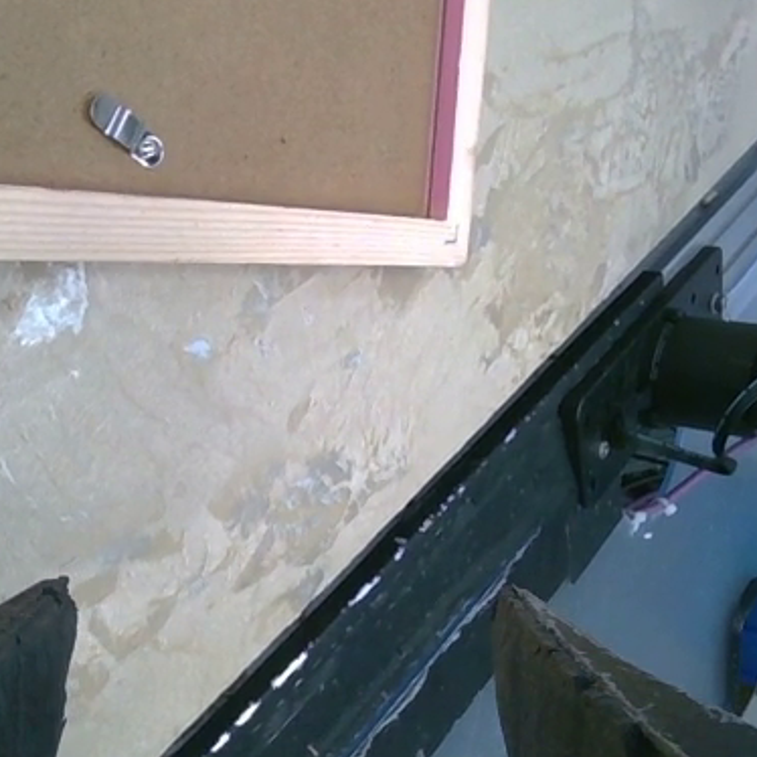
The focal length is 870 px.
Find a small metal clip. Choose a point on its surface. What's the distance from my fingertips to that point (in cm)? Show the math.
Where the fingertips would meet: pixel (284, 602), depth ≈ 14.8 cm
Small metal clip: pixel (118, 122), depth ≈ 20.0 cm
Forward = object depth - fingertip depth = 20.0 - 14.8 = 5.2 cm
Right of the fingertips ≈ -4.1 cm
Down from the fingertips ≈ -10.2 cm
Total distance = √(forward² + right² + down²) = √(5.2² + (-4.1)² + (-10.2)²) = 12.2 cm
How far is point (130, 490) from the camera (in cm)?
24.0
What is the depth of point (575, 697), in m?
0.100
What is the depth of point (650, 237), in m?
0.475
